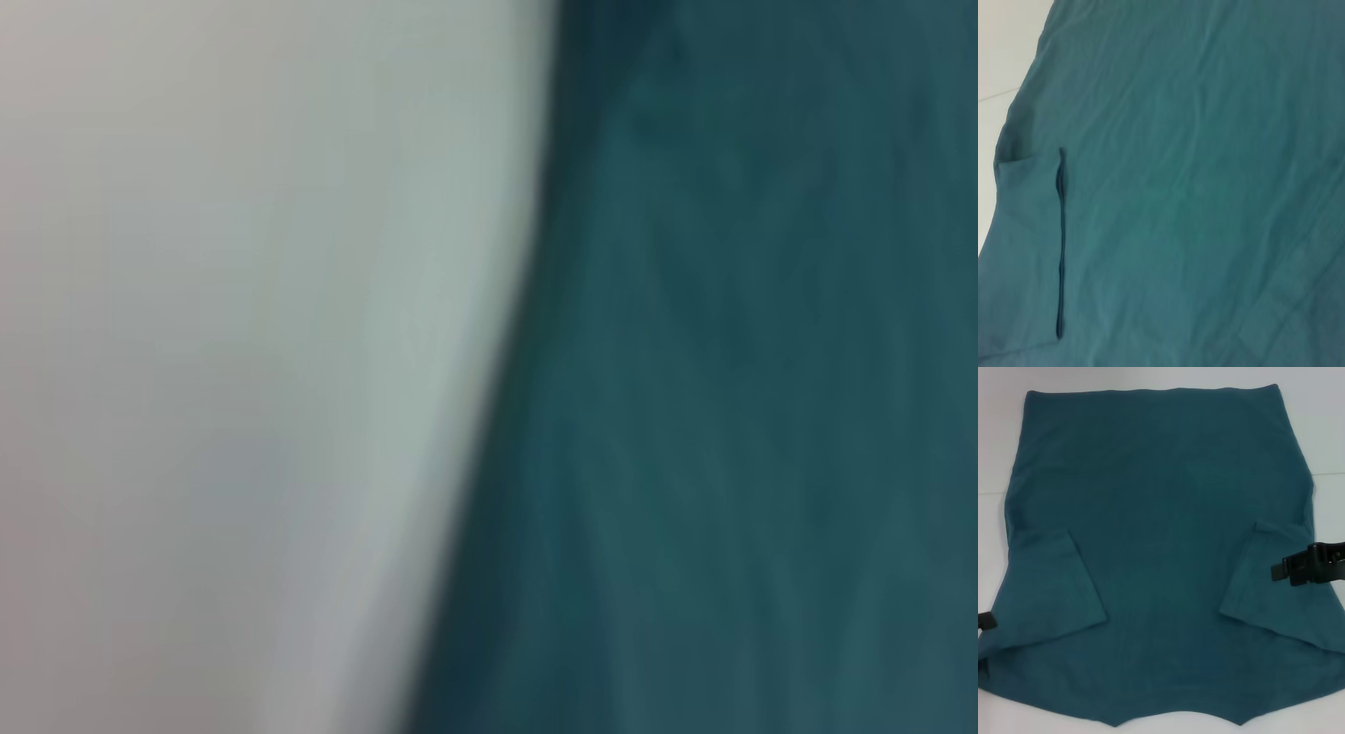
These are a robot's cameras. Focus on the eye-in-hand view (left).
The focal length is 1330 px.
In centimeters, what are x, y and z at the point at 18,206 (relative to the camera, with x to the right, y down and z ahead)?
(-6.0, -2.1, 17.4)

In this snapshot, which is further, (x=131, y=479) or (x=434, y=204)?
(x=434, y=204)

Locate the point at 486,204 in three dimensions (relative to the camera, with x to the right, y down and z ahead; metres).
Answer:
(-0.001, -0.033, 0.271)

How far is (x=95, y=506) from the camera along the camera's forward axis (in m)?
0.174

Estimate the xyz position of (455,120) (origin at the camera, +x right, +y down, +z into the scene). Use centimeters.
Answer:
(-0.7, -5.0, 26.8)

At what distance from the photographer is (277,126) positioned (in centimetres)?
22.0

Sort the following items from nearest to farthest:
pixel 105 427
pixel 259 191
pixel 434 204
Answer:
pixel 105 427
pixel 259 191
pixel 434 204

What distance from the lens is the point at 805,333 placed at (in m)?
0.403

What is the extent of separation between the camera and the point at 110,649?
0.172 m

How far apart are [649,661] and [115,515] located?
0.455 feet

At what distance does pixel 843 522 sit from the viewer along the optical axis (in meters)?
0.395

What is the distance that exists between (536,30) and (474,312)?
3.29 inches

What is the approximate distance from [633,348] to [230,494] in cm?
12.6

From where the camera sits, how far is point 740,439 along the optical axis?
1.123ft

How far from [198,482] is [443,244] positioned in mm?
82

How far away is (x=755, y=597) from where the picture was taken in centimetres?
33.0

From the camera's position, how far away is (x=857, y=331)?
446 mm

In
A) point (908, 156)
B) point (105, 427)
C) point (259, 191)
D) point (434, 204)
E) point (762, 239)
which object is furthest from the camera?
point (908, 156)

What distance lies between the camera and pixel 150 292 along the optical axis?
0.189m

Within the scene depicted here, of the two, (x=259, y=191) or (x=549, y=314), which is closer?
(x=259, y=191)

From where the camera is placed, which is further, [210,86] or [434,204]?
[434,204]

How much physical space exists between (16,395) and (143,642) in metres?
0.036

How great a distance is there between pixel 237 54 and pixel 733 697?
184 millimetres
